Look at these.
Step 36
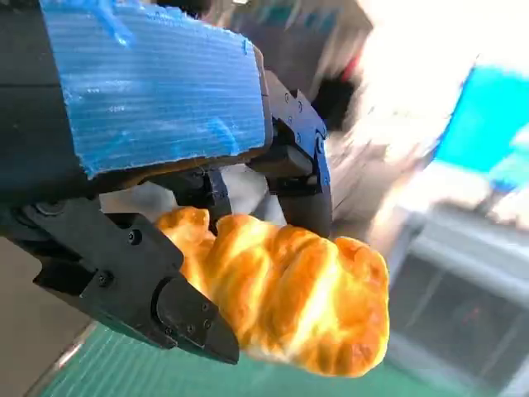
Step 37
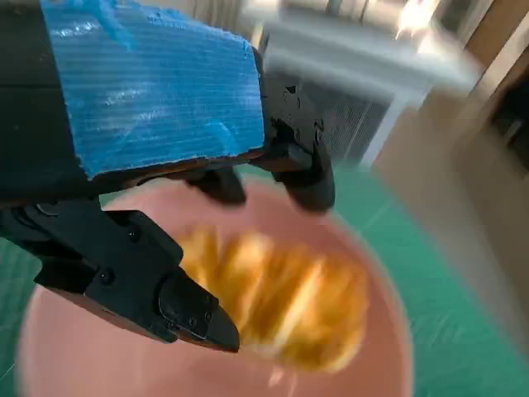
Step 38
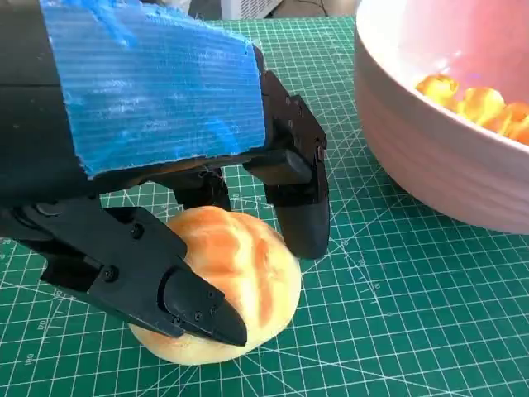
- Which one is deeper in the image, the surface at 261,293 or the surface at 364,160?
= surface at 364,160
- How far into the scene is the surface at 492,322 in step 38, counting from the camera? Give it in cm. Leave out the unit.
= 16.9
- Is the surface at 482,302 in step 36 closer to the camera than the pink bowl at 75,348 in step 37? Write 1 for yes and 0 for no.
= 0
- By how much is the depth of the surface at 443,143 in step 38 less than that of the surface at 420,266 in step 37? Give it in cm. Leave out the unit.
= 23.5
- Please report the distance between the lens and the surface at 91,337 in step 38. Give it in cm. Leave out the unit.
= 15.9
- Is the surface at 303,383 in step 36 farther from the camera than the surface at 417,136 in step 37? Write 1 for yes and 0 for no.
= 0
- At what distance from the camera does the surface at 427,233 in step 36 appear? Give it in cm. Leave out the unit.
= 95.6
